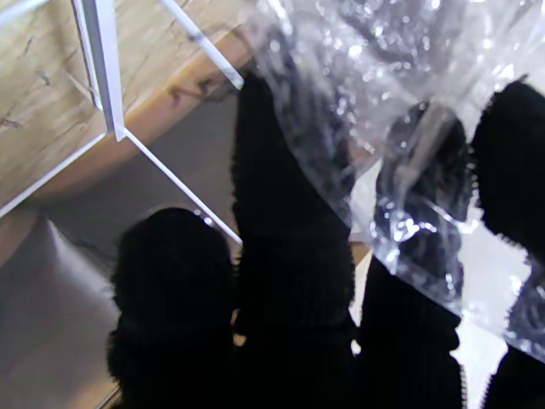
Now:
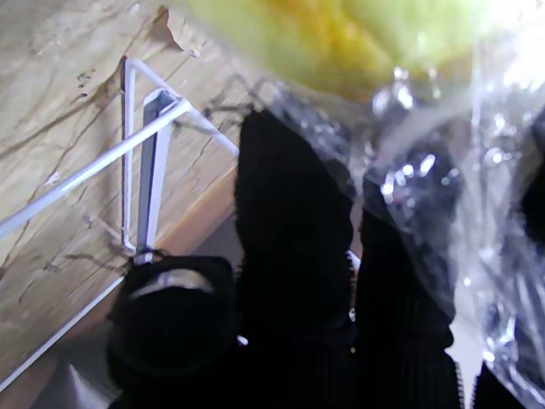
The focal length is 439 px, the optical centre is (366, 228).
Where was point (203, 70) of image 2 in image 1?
out of view
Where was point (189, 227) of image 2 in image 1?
[174, 94]
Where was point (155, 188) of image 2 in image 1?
[108, 48]
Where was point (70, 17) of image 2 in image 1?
out of view
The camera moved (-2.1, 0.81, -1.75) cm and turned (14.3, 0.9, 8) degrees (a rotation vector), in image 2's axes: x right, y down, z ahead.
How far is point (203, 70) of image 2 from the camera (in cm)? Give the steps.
In image 1: out of view, so can't triangulate
Depth by eye ≈ 25.5 cm
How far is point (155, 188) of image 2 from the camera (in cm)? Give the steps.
In image 1: (108, 48)
Lens distortion: small
With the camera's turn undone = (108, 48) rotated by (-14.3, -0.9, -8) degrees = (100, 200)
Disparity in x = 100 - 155 = -55 px
Pixels from centre = 100 - 366 = -266 px
Depth = (focal length × move right - pixels from centre × move ahead) / disparity = (439 × (-2.1) - (-266) × (-1.75)) / (-55) = (-921.9 - 465.5) / (-55) = -1387.4 / (-55) = 25.2 cm
